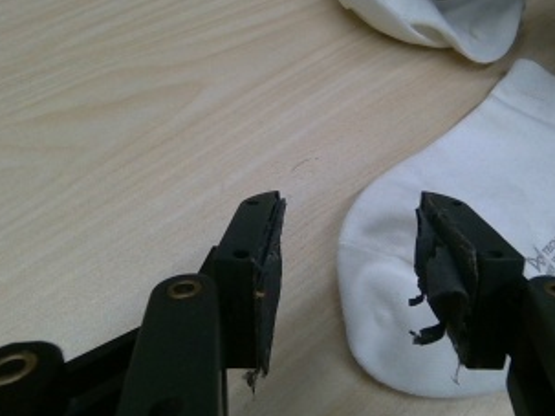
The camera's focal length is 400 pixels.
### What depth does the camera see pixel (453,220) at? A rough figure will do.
approx. 3 in

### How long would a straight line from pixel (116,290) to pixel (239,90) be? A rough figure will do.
approx. 4 in

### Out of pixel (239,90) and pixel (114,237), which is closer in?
pixel (114,237)

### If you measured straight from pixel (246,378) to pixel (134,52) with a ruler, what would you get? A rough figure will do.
approx. 6 in

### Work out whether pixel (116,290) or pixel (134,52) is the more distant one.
pixel (134,52)

